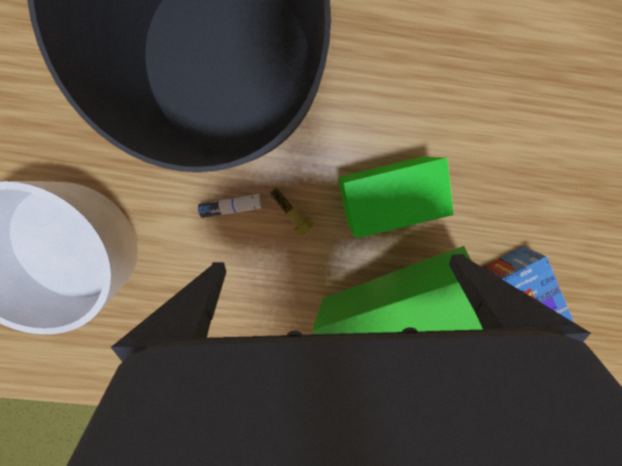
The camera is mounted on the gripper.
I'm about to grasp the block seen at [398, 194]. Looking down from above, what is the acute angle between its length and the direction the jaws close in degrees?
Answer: 12
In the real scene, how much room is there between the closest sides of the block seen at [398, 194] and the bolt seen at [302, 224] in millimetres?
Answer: 24
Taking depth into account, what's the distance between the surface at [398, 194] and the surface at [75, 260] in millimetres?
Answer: 237
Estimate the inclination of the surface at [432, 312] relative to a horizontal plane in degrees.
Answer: 17
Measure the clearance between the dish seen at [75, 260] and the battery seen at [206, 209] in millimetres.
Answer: 52
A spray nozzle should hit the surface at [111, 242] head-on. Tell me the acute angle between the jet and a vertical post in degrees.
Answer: 85
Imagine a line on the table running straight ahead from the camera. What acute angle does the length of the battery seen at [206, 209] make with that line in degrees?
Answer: 84
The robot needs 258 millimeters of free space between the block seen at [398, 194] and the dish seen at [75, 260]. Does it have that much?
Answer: No.
